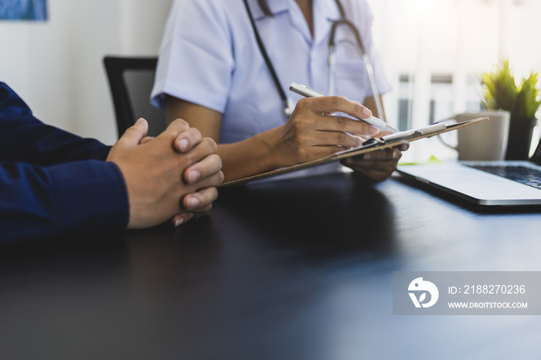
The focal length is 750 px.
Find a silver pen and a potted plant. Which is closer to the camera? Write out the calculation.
Silver pen: at (319, 94), depth ≈ 97.5 cm
Potted plant: at (513, 104), depth ≈ 130.6 cm
Compare the depths: 97.5 < 130.6
Answer: silver pen
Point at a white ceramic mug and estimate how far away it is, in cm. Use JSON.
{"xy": [483, 136], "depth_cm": 124.8}
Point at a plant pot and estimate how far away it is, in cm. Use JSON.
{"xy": [520, 137], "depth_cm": 128.8}
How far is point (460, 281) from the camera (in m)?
0.708
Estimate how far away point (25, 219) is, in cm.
76.7
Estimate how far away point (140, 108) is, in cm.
147.8
